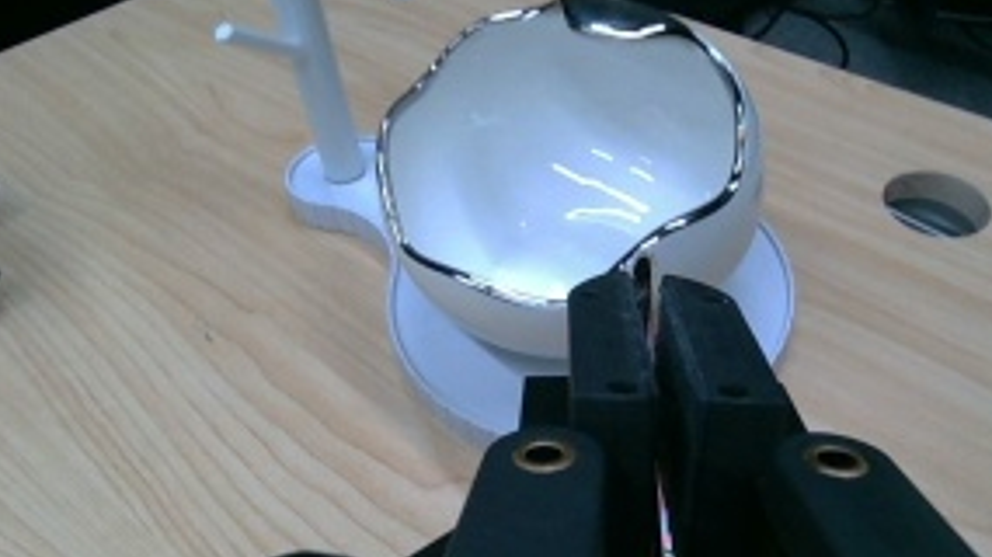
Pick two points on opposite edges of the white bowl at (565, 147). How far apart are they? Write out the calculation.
Physical span ≈ 12.6 cm
Edge pixels: (398, 247), (741, 84)
Span in pixels = √((741 - 398)² + (247 - 84)²) = 380 px
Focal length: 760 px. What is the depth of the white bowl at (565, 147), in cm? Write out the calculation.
Distance from the camera = focal length × physical span / span in pixels = 760 × 12.6 / 380 = 25.2 cm
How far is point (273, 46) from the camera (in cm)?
29.9
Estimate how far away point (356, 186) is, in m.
0.37
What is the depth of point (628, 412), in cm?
8.0
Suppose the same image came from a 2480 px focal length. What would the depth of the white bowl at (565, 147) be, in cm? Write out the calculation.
Distance from the camera = focal length × physical span / span in pixels = 2480 × 12.6 / 380 = 82.2 cm
